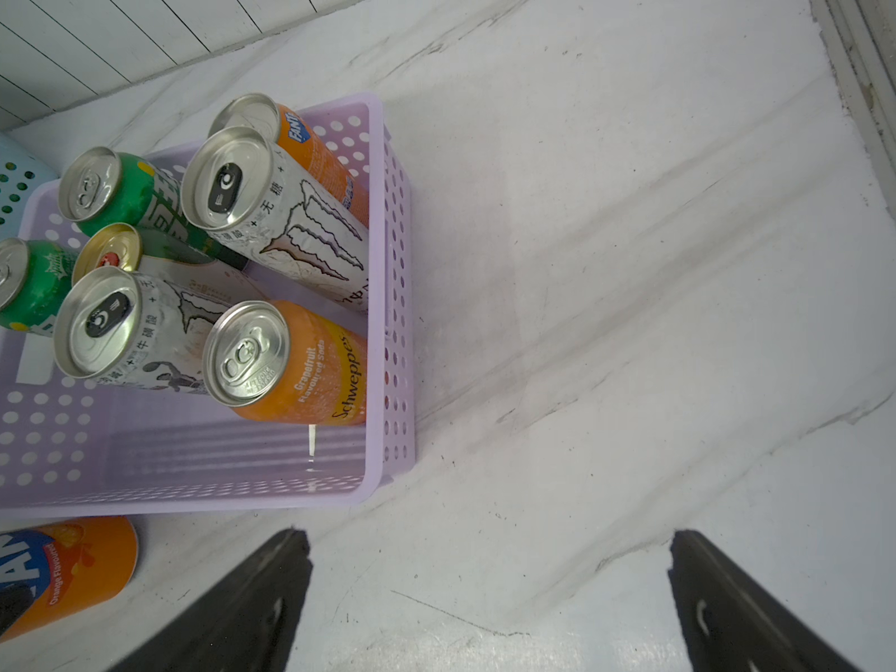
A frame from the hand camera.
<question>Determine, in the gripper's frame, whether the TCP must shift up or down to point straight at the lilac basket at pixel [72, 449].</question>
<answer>Down</answer>
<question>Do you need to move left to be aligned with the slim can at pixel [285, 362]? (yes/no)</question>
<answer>Yes</answer>
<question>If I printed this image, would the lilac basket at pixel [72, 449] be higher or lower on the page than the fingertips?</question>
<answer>Higher</answer>
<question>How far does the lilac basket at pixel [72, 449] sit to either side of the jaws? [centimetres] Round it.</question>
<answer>37 centimetres left</answer>
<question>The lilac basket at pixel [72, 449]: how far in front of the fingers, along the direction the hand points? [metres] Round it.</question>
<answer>0.19 metres</answer>
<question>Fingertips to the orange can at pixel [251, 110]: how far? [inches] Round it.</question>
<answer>11 inches</answer>
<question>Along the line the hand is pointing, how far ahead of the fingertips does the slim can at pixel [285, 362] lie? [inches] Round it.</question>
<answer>4 inches</answer>
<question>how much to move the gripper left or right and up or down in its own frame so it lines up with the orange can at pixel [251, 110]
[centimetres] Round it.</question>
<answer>15 centimetres left / 10 centimetres up</answer>
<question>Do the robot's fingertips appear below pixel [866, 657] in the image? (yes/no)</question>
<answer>No</answer>
